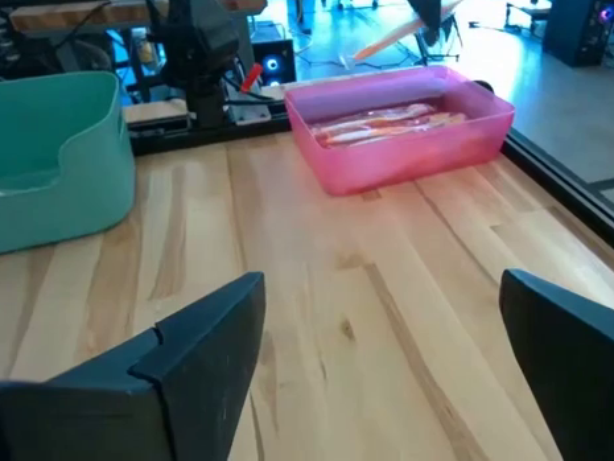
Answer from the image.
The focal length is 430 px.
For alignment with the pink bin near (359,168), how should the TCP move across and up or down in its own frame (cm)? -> 0.4cm to the left, 6.0cm down.
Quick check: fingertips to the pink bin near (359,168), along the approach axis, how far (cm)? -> Roughly 37.4cm.
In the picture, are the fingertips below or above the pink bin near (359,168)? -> Below.
